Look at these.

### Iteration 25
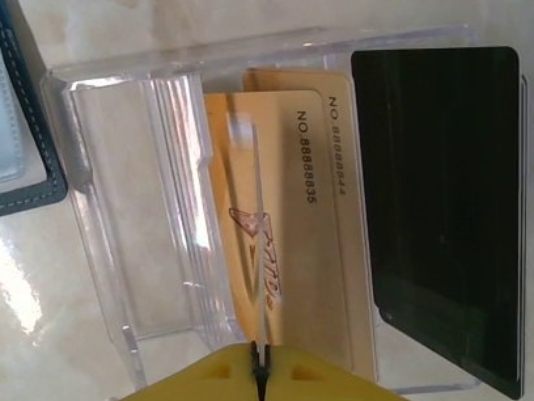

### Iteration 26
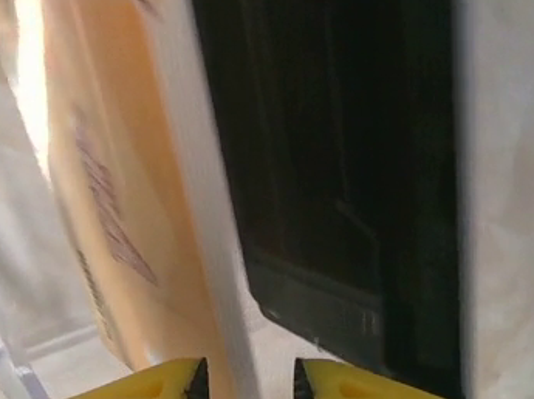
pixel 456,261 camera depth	8.9cm
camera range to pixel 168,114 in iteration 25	17.6cm
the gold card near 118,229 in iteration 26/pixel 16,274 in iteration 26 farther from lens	Pixel 16,274 in iteration 26
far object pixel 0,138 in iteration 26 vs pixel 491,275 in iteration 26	Pixel 491,275 in iteration 26
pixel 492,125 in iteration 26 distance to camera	19.1cm
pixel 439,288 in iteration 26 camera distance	9.2cm
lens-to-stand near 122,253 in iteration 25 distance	19.0cm
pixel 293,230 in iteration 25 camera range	13.2cm
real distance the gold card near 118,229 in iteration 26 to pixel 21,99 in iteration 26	4.6cm
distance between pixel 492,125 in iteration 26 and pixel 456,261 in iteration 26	11.5cm
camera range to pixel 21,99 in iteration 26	13.2cm
